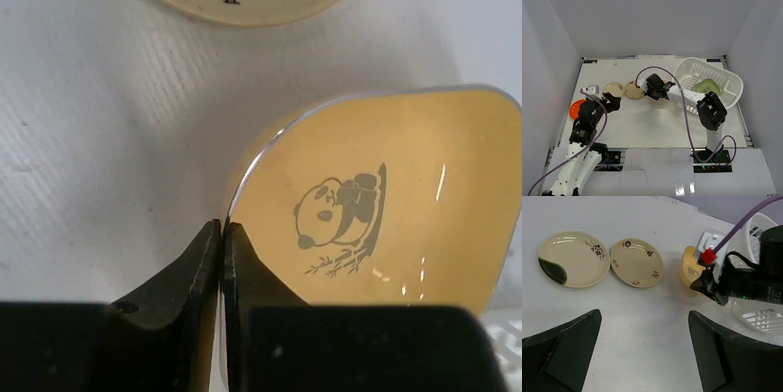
[request] What's the distance from my viewpoint to the yellow plate at (400, 199) in cm? Digits only.
[reply] 21.9
[request] Need to know the nearer one: the surface at (4, 95) or the surface at (518, 77).
[reply] surface at (4, 95)
[request] What distance is the surface at (164, 95) from the camera at in cm? Digits only.
[reply] 17.9
[request] Measure the surface at (518, 77) to the yellow plate at (400, 199), straight line. In cm, please. Digits only.
[reply] 10.4
[request] the depth at the surface at (245, 293) in cm? Digits only.
[reply] 8.3
[request] Quick one: depth of the surface at (78, 185) in cm? Digits only.
[reply] 17.8
[request] Give me the depth of the surface at (276, 160). In cm, please. Digits only.
[reply] 18.2
